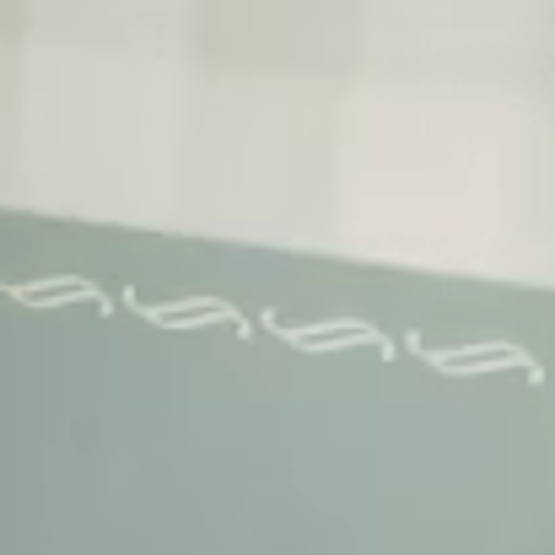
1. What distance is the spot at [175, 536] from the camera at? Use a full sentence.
The spot at [175, 536] lies at roughly 326 mm from the camera.
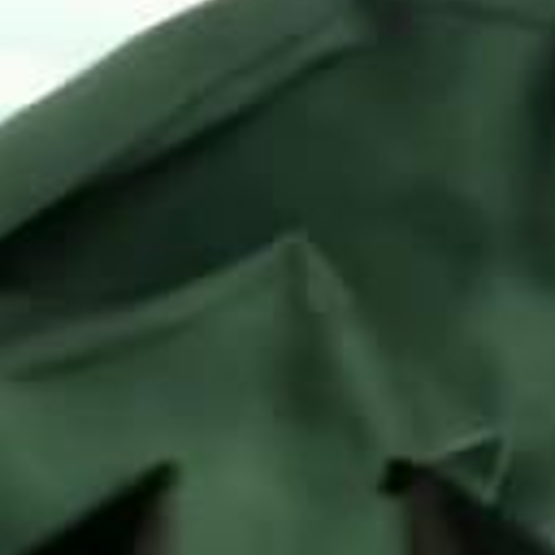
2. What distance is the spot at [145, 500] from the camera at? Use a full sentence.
The spot at [145, 500] lies at roughly 171 mm from the camera.
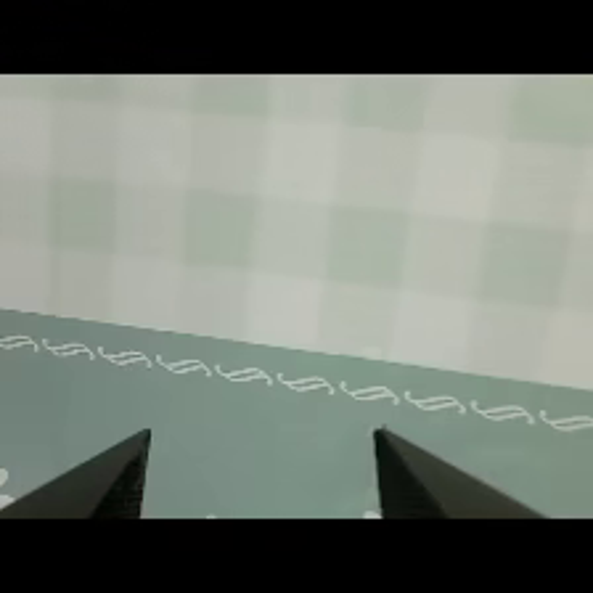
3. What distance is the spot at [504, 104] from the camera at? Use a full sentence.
The spot at [504, 104] lies at roughly 308 mm from the camera.
